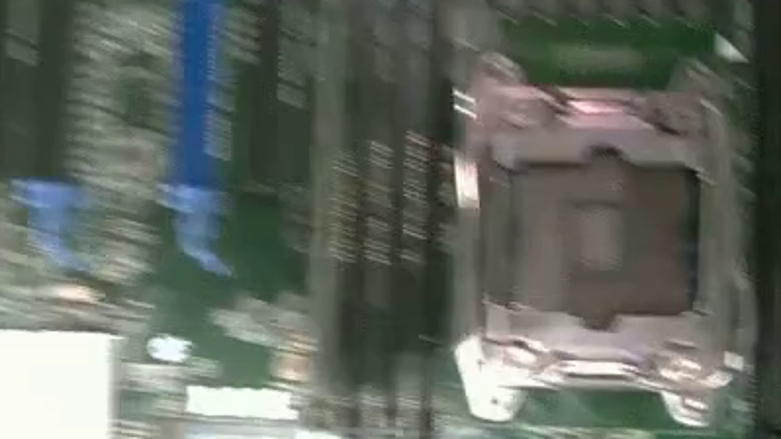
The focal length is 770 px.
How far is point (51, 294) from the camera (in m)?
0.223
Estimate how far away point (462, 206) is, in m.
0.219
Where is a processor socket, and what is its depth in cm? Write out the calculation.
Pixel: (599, 273)
Opposite edges: (597, 91), (597, 387)
Apparent span = 387 - 91 = 296 px
Real span ≈ 8.3 cm
Depth = focal length × real span / apparent span = 770 × 8.3 / 296 = 21.6 cm
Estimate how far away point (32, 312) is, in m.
0.223
